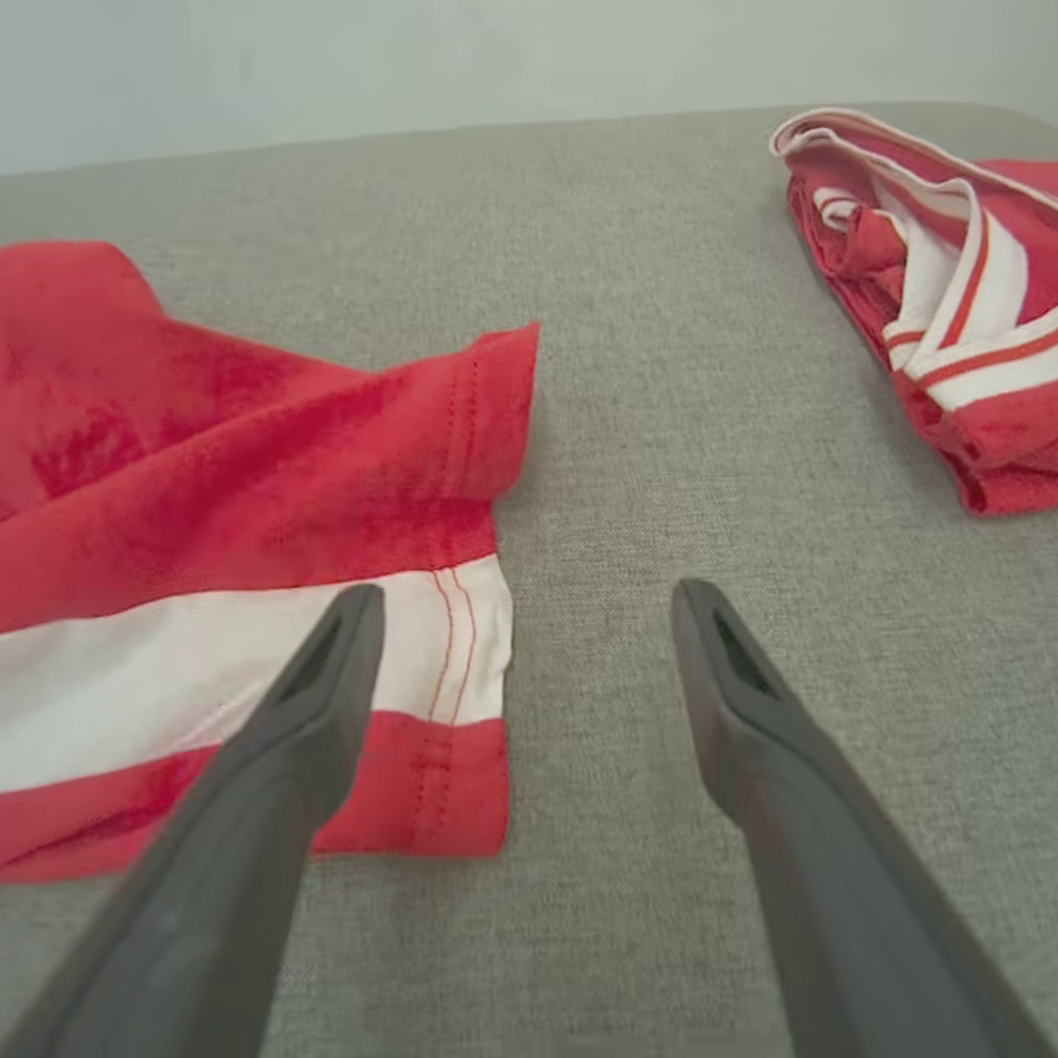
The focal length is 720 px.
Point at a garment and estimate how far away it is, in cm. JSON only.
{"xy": [5, 504], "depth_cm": 15.0}
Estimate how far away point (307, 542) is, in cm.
16.3
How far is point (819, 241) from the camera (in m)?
0.254
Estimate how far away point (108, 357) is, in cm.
15.0
